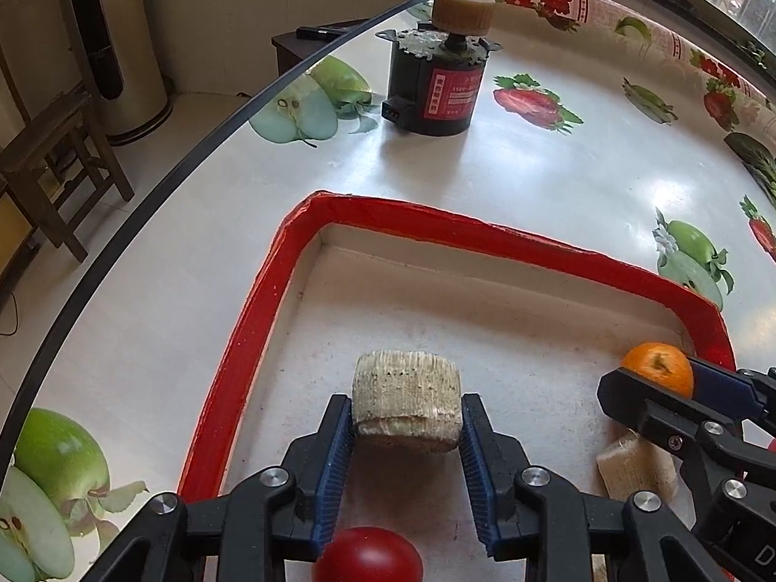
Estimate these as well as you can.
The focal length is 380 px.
Estimate the distance from the camera to the black motor. Give it in m. No need to be exact.
Answer: It's roughly 0.19 m from the lens.
Would a 0.06 m slot accommodate the pale ridged chunk widthwise? Yes or no?
Answer: Yes
Estimate the camera's range to the pale ridged chunk. Give it in m. No need to be exact.
Answer: Roughly 0.11 m.
Is the red tomato nearer to the camera than the red-rimmed tray, or the other way round?
Answer: The red tomato sits closer.
